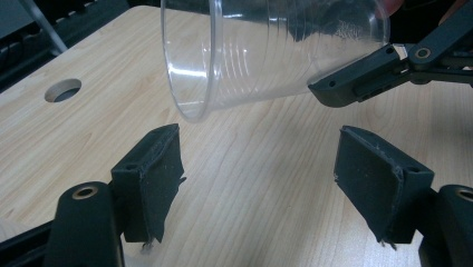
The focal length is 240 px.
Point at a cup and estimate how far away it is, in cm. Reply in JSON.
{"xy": [281, 58], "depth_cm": 9.7}
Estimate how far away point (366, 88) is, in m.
0.115
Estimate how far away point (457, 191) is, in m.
0.064
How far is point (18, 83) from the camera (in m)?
0.355
